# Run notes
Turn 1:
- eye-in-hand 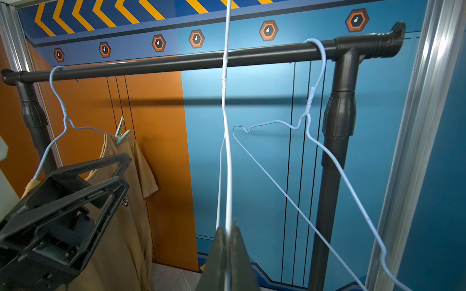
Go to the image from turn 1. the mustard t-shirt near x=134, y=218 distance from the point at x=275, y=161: 45.6 centimetres
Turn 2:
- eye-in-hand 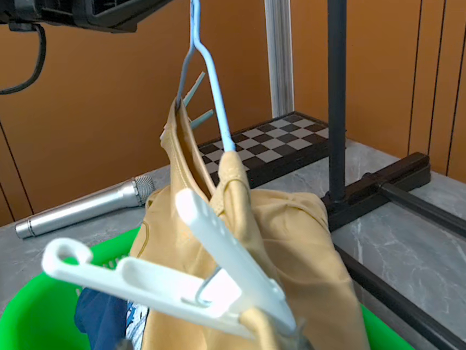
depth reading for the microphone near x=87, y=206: 61.9 centimetres
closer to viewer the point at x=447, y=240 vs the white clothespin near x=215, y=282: the white clothespin near x=215, y=282
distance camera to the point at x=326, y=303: 27.8 centimetres
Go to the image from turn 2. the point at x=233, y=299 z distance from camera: 9.8 centimetres
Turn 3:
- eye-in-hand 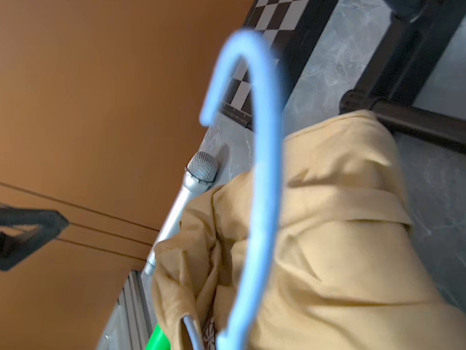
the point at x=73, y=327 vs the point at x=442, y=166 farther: the point at x=73, y=327
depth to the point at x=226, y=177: 48.6 centimetres
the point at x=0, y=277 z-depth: 59.1 centimetres
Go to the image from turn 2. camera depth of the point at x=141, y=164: 80.4 centimetres
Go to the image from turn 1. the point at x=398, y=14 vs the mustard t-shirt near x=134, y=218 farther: the mustard t-shirt near x=134, y=218
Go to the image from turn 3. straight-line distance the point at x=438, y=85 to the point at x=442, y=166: 6.5 centimetres
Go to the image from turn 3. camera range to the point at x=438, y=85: 25.5 centimetres
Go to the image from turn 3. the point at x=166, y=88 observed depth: 59.5 centimetres
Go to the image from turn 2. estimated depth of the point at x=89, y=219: 63.1 centimetres
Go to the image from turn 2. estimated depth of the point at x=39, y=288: 36.3 centimetres
